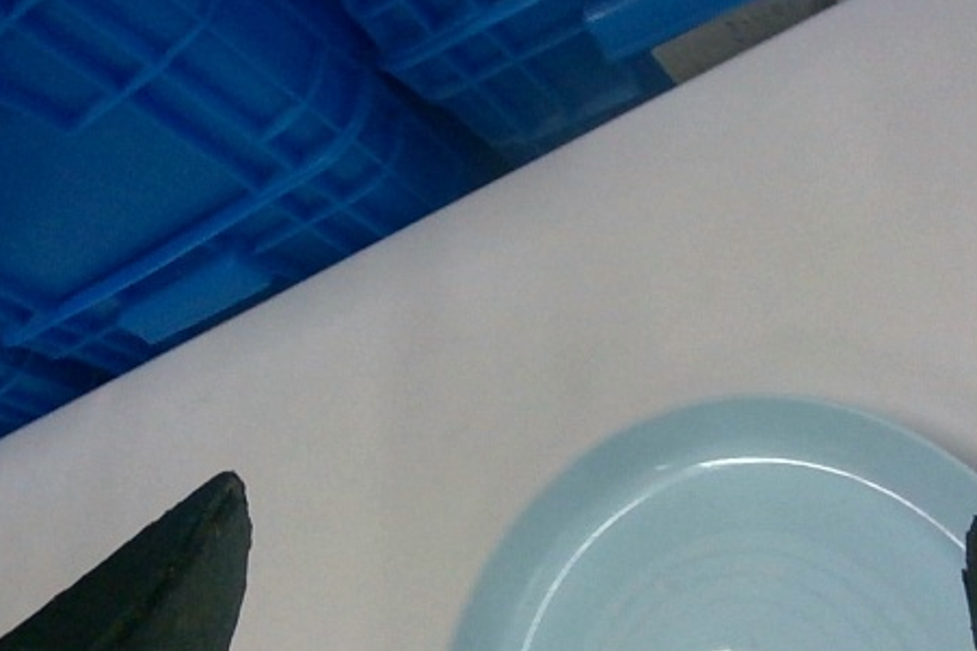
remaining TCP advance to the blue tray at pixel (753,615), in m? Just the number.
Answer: 0.090
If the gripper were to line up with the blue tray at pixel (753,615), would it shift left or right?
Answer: right
